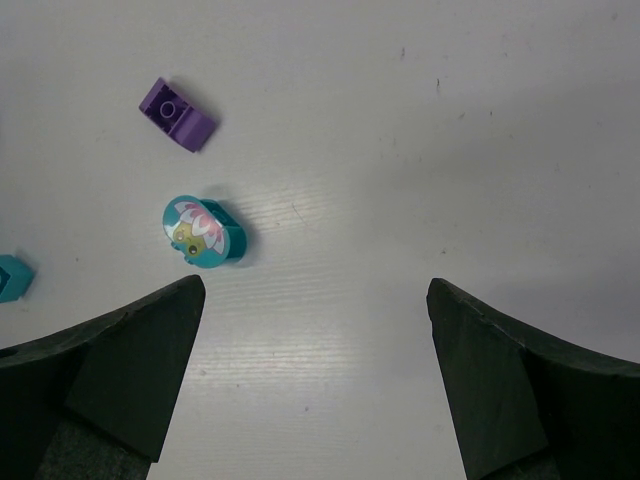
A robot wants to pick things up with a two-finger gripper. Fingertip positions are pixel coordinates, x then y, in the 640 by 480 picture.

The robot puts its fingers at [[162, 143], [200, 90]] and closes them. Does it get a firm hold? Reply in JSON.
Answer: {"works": true}

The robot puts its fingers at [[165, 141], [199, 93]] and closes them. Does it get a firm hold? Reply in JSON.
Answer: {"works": true}

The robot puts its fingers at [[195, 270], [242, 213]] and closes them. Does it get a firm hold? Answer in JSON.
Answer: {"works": true}

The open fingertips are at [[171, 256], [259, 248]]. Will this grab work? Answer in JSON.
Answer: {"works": true}

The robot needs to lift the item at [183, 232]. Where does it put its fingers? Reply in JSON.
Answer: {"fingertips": [[186, 265], [248, 220]]}

